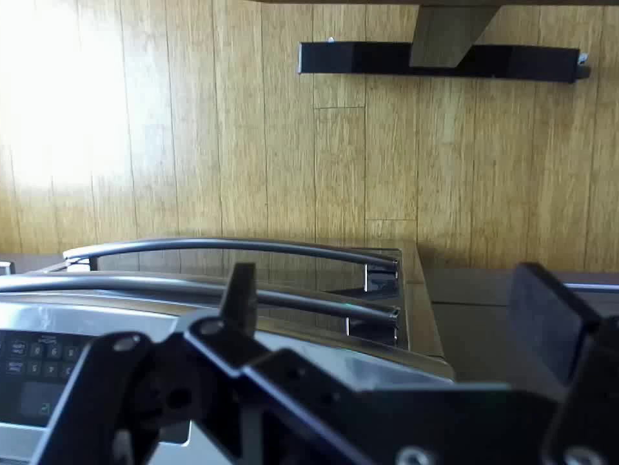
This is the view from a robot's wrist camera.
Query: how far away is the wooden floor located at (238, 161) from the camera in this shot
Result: About 1.4 m.
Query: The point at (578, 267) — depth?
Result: About 1.3 m.
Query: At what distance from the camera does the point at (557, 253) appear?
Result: About 1.3 m.
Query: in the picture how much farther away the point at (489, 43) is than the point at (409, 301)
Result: About 0.4 m.
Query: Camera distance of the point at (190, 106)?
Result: About 1.4 m.
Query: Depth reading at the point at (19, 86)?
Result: About 1.4 m.
